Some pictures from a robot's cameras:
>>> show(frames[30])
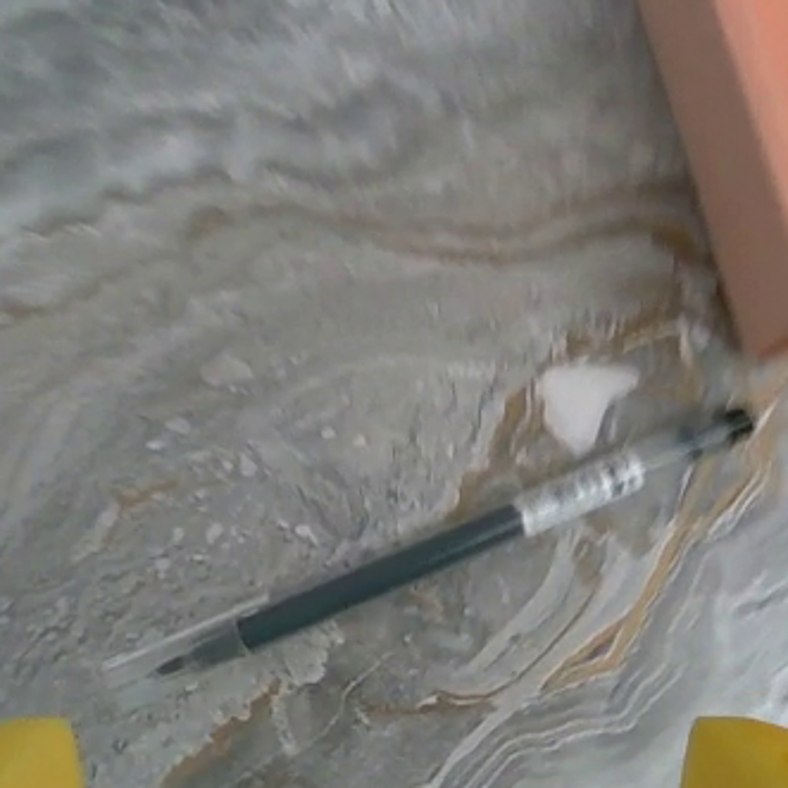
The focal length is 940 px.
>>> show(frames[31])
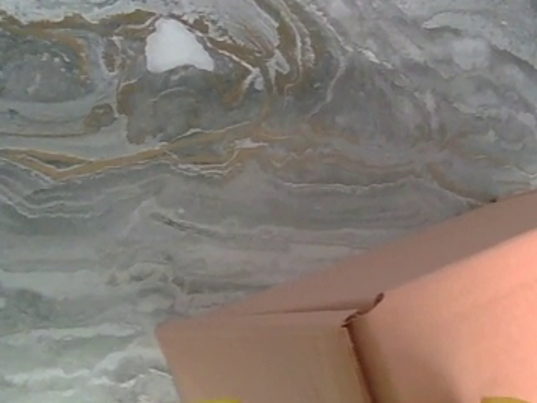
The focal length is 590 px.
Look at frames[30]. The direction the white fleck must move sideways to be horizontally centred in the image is left.
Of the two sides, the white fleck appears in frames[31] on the left.
